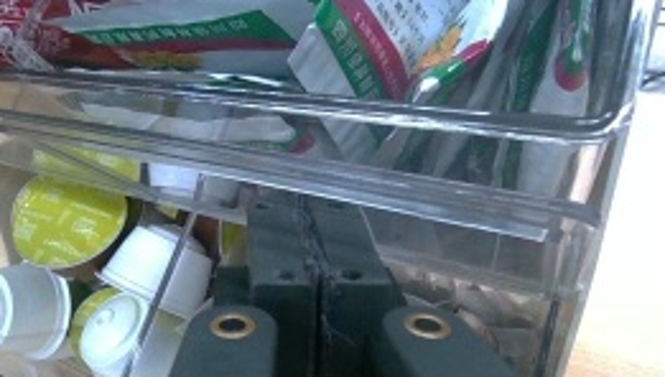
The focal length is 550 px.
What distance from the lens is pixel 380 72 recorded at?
0.13m

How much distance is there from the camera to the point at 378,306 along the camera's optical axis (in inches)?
3.26

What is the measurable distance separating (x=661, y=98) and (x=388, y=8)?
0.38 meters

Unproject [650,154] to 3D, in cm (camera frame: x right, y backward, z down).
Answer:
(20.2, -39.1, -2.2)

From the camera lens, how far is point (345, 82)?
12.5cm

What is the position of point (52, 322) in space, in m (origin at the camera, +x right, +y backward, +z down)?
(-0.136, -0.250, 0.065)

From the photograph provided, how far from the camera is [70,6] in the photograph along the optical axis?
14.6 centimetres

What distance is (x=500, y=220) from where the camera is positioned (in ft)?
0.28

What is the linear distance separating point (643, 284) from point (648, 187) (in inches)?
3.21

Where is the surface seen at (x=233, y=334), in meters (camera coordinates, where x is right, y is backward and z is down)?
(-0.013, -0.070, 0.019)

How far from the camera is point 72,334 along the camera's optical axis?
0.839 ft

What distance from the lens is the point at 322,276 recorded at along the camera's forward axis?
0.08 meters

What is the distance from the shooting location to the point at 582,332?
0.951ft

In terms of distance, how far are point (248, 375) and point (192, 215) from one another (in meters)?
0.17

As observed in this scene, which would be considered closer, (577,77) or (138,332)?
(577,77)

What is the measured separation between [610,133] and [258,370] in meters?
0.05

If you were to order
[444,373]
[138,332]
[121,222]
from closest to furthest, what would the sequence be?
[444,373] < [138,332] < [121,222]

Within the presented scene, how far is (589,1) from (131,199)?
7.53 inches

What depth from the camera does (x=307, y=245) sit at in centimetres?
9.3

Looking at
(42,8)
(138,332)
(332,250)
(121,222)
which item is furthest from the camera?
(121,222)

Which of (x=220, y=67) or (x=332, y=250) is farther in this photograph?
(x=220, y=67)

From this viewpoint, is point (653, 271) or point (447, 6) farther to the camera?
point (653, 271)
